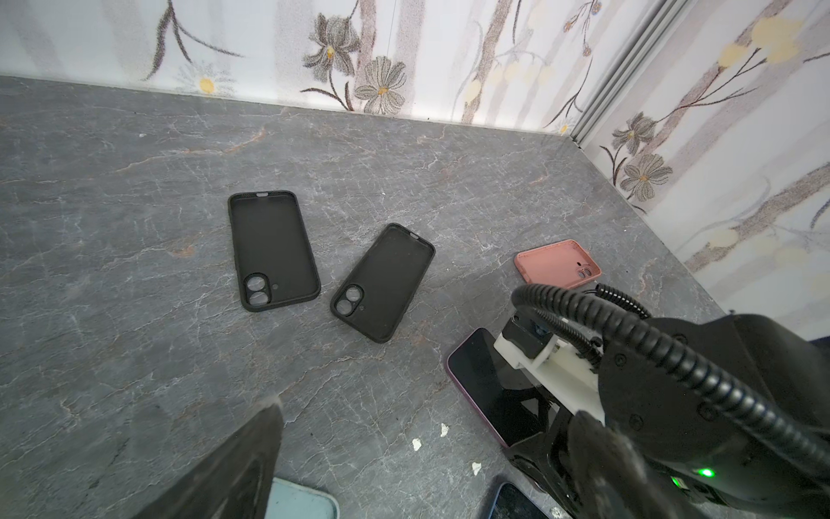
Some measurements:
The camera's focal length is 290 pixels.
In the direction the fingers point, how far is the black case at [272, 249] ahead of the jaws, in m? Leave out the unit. 0.233
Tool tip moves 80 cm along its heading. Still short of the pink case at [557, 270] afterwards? No
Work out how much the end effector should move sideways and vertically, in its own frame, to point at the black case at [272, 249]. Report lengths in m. left by 0.167; down by 0.051
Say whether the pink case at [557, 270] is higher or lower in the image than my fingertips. Higher
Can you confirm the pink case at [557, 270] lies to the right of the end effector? Yes
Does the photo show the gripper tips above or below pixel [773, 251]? Below
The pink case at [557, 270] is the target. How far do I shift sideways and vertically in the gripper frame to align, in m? right by 0.213; down by 0.135
